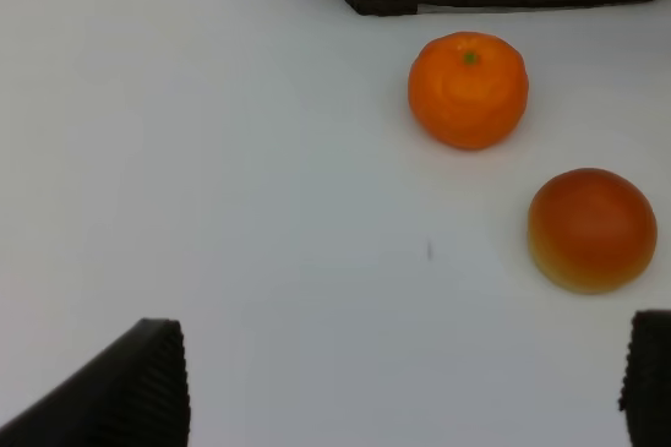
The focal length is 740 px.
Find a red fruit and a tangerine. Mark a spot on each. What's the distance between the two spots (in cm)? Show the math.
Red fruit: at (592, 230), depth ≈ 35.5 cm
Tangerine: at (469, 88), depth ≈ 41.2 cm
Difference in the image plane ≈ 9.0 cm
Depth difference = 41.2 − 35.5 = 5.7 cm
Total distance = √(difference in the image plane² + depth difference²) = √(9.0² + 5.7²) = 10.7 cm
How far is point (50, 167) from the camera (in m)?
0.42
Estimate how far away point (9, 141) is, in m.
0.43
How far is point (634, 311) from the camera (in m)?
0.38
